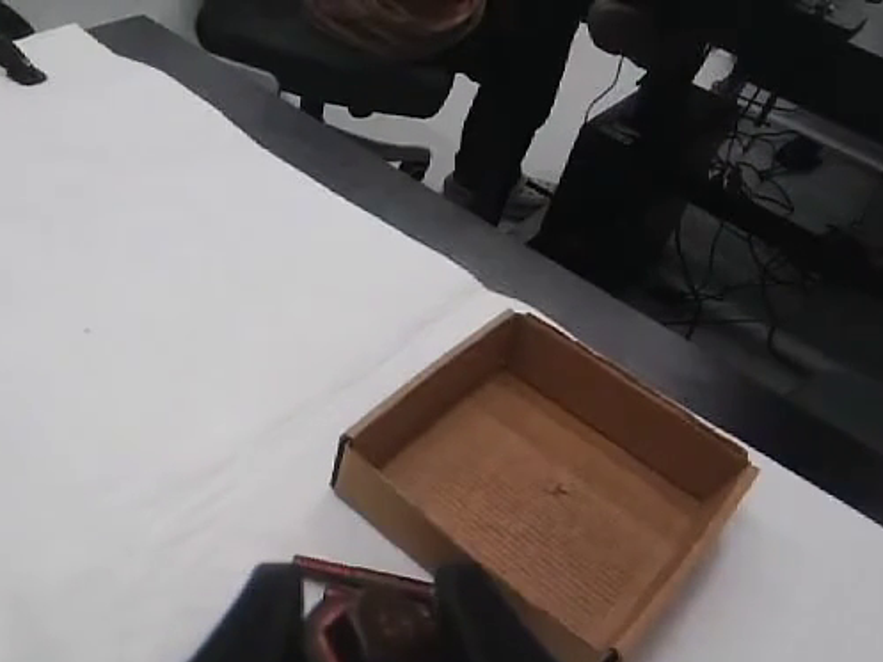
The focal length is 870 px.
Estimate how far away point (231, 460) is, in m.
0.429
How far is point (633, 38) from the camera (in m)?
1.411
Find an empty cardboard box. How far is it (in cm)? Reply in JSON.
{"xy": [546, 485], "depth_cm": 45.6}
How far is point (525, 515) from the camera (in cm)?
43.9
